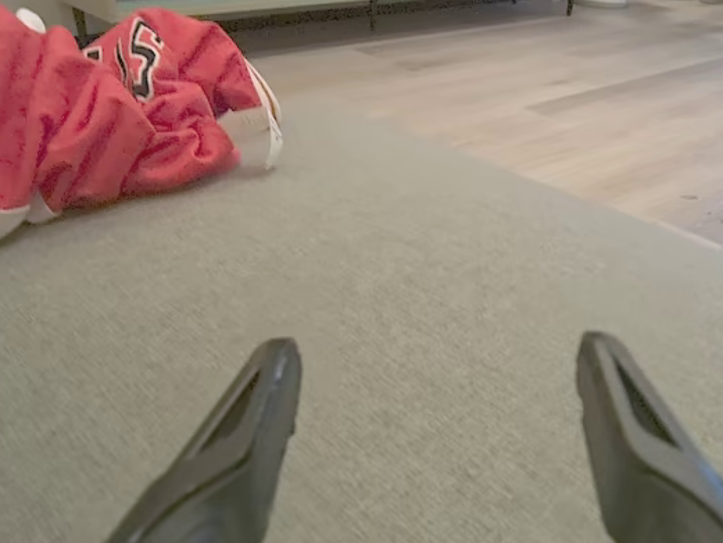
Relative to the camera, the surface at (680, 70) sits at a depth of 221 cm.
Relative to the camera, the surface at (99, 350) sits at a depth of 26 cm.
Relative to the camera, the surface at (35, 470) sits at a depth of 21 cm.
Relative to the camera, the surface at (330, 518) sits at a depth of 19 cm.
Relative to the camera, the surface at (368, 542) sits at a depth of 18 cm.
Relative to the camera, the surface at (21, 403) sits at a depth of 24 cm.
